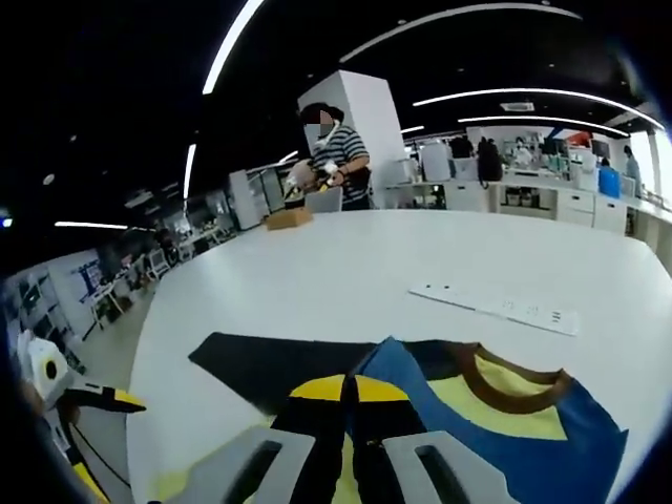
pixel [463, 126] camera distance ... 439 cm
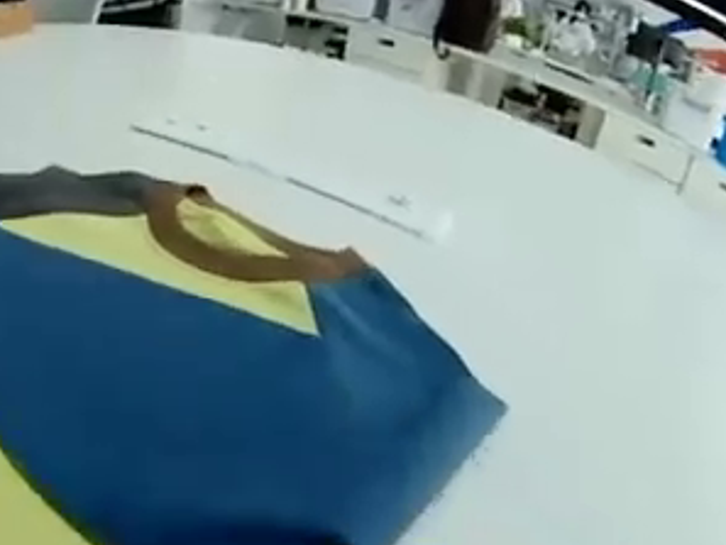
pixel [421, 28] camera distance ... 216 cm
